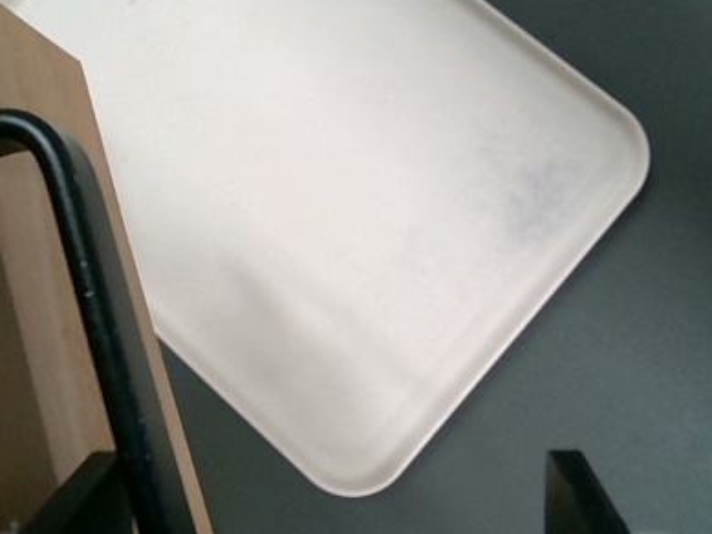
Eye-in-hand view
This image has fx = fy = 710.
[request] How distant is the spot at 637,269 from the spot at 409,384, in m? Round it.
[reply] 0.14 m
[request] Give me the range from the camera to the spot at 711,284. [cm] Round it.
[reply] Roughly 38 cm.
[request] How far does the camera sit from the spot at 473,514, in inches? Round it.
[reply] Approximately 16 in.
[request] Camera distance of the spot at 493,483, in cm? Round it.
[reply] Around 39 cm.
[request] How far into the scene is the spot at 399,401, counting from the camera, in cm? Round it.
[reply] Around 40 cm.
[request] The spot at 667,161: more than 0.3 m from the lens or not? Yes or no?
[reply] yes
